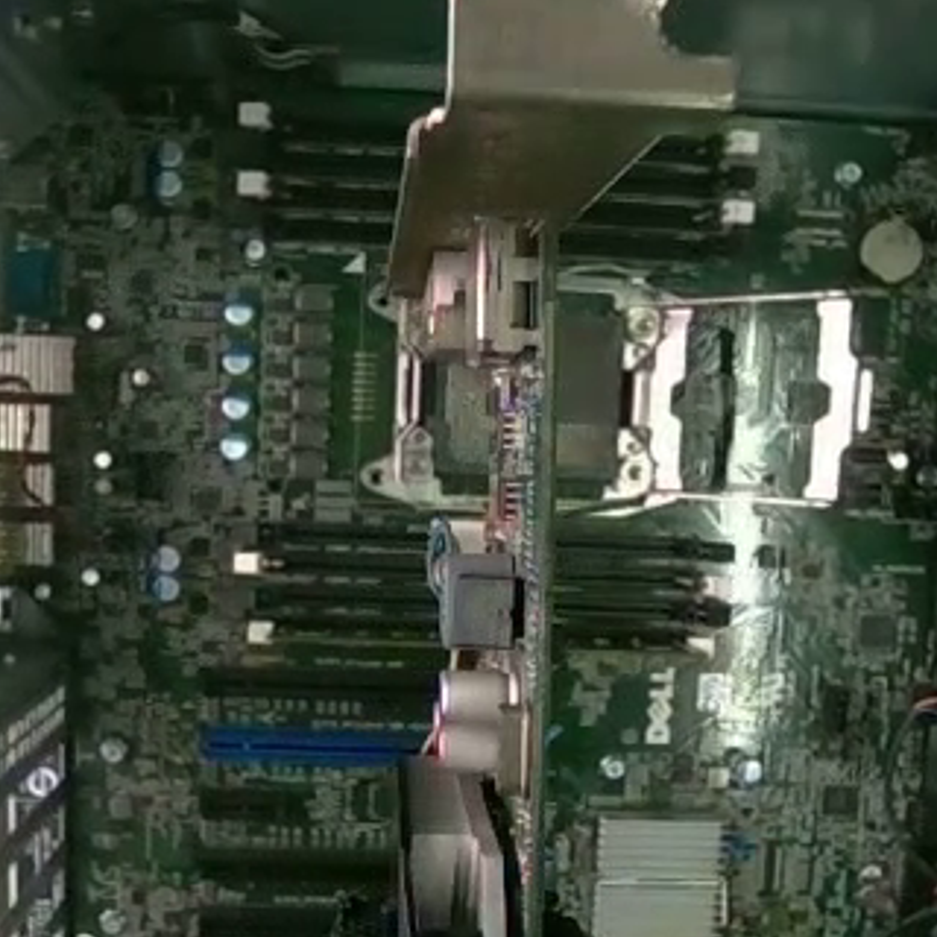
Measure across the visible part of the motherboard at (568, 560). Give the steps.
Actual span ~ 29.0 cm
Opposite edges: (38, 574), (928, 551)
Span in the image = sqrt((928 - 38)**2 + (574 - 551)**2) = 890 px
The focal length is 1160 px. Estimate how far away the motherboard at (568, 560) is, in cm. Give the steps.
Distance = focal length * actual span / span in the image = 1160 * 29.0 / 890 = 37.8 cm
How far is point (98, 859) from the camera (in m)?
0.383
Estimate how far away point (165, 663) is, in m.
0.375
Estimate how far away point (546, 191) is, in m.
0.118
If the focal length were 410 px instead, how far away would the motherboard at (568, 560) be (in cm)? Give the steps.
Distance = focal length * actual span / span in the image = 410 * 29.0 / 890 = 13.4 cm
